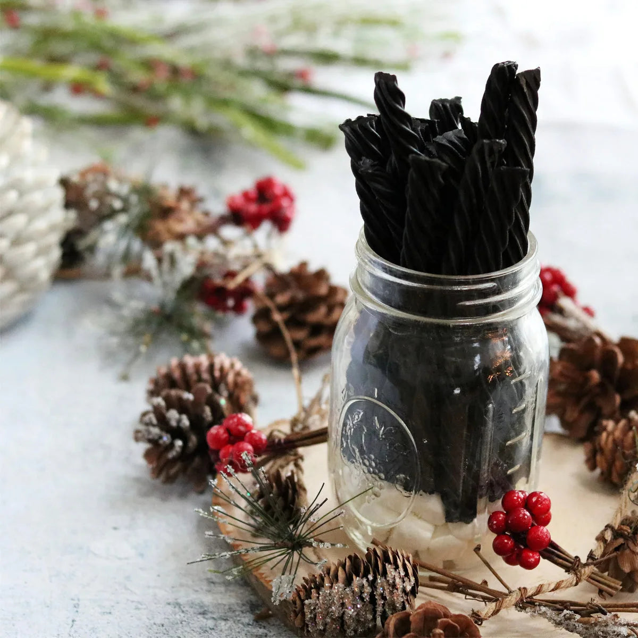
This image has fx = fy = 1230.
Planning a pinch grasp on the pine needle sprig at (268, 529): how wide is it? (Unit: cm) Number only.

6.2

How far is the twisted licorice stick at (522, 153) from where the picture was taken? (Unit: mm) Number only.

457

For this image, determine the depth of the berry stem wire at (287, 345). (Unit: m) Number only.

0.660

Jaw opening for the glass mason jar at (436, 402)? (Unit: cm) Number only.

8.4

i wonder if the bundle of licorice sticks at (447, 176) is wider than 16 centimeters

No

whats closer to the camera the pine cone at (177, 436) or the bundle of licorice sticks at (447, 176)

bundle of licorice sticks

